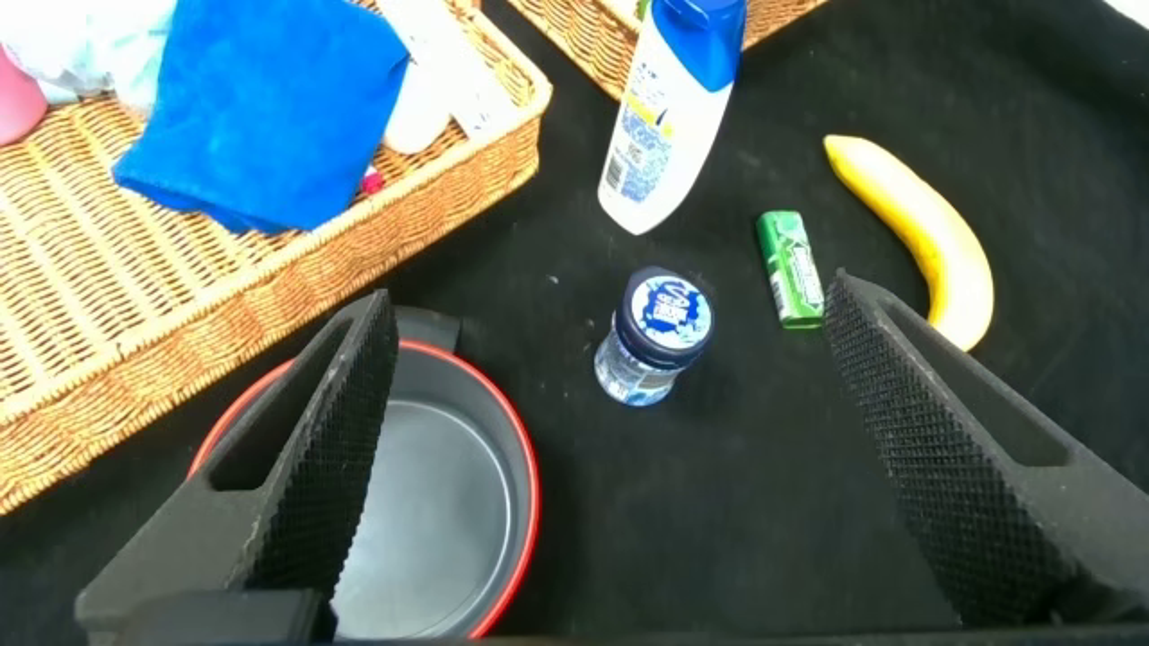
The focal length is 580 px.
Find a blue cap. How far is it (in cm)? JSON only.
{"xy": [665, 316], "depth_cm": 28.1}
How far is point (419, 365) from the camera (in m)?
0.294
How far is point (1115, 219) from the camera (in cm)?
46.2
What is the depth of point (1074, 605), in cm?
6.9
